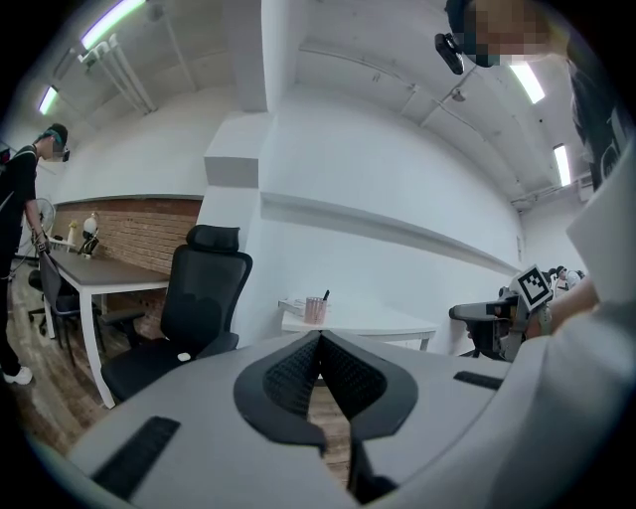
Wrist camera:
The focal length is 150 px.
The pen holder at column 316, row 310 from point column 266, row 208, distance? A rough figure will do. Somewhere around 94 cm.
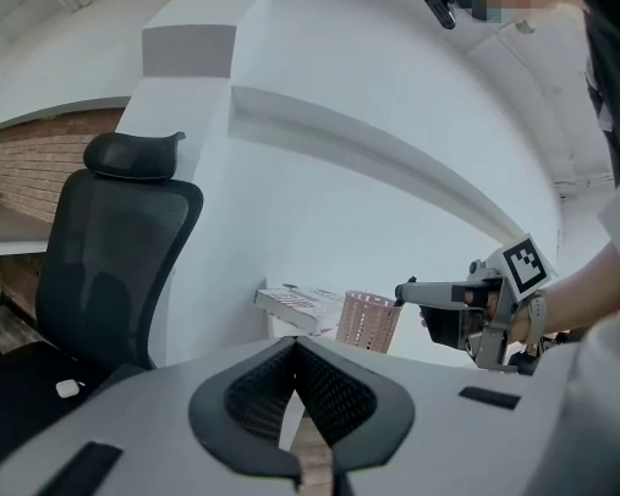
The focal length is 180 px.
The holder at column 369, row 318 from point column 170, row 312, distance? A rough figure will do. Somewhere around 61 cm.
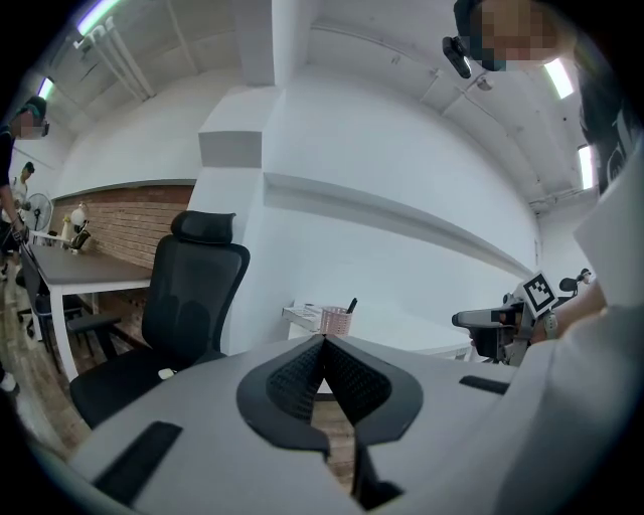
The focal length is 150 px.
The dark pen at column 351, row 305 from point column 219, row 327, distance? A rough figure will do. Somewhere around 53 cm.
